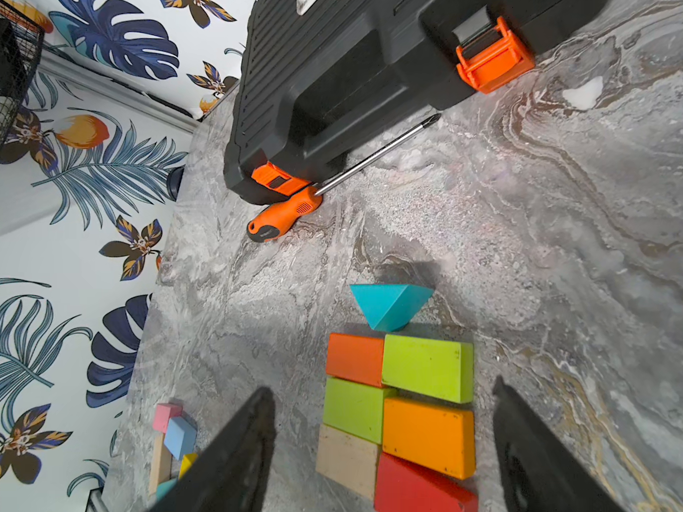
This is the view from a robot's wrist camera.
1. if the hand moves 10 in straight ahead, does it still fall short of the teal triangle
No.
